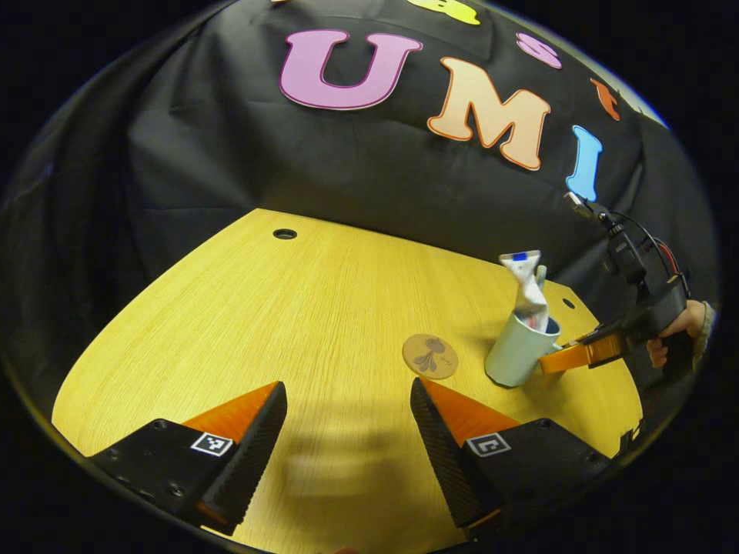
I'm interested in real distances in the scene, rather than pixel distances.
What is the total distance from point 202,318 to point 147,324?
0.267 ft

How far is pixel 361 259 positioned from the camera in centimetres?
49.1

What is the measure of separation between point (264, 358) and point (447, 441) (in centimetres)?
22.3

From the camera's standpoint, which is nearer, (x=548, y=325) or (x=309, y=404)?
(x=309, y=404)

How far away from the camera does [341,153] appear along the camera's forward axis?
0.495m

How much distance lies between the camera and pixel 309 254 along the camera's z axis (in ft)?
1.500

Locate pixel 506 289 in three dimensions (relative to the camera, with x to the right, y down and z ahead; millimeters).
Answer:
(346, 33, 549)

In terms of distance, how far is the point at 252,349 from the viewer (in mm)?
245

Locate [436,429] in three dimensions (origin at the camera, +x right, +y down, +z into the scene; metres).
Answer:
(0.032, 0.079, 0.090)

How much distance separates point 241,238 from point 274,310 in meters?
0.238

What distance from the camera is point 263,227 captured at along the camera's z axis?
19.97 inches

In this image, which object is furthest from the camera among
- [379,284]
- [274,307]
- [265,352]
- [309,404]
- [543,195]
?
[543,195]

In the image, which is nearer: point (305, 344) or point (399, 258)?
point (305, 344)

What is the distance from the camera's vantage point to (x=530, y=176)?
50.2cm

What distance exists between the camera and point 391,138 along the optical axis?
1.562 feet

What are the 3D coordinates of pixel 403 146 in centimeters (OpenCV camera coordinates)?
(8.4, -33.8, 48.7)

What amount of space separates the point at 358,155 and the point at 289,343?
0.472 m

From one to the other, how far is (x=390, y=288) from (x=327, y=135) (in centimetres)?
40.8

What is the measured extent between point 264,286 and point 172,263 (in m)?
0.449

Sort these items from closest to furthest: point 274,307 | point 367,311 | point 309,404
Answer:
1. point 309,404
2. point 274,307
3. point 367,311

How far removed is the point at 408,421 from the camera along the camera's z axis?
0.218 meters

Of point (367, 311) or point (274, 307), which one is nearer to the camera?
point (274, 307)

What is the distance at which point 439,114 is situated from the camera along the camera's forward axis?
43.3 cm
